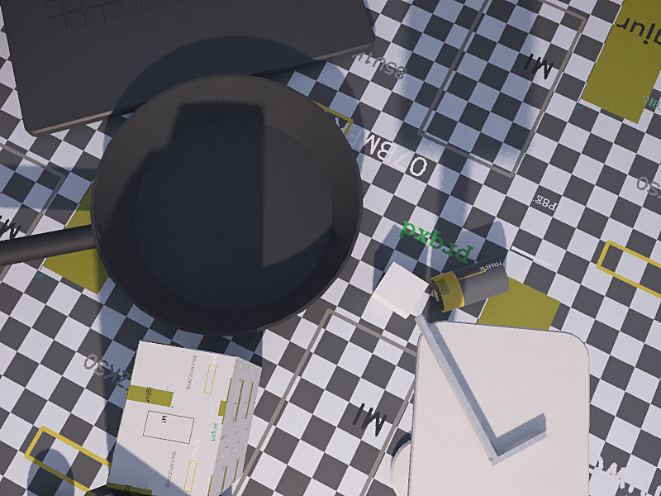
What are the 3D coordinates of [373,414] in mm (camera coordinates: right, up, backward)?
(38, -147, -581)

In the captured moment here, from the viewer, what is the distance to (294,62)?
64.4 cm

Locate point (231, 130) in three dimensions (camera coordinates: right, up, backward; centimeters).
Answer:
(-9.5, 11.4, -63.7)

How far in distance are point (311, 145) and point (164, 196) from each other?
5.82 inches

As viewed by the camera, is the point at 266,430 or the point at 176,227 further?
the point at 176,227

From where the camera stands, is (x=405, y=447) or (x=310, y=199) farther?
(x=310, y=199)

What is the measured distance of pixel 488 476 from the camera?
1.085ft

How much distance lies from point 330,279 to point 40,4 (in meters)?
0.407

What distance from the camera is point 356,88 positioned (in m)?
0.651

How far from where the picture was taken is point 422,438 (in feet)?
1.098

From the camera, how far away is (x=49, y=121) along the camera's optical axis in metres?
0.631

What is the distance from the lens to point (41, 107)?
2.081 ft

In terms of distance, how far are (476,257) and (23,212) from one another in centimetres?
42.8

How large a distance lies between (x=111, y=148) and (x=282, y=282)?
195mm

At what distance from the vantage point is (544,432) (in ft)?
1.085

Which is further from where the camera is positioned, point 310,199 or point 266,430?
point 310,199

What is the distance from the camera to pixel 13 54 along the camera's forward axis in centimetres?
64.7
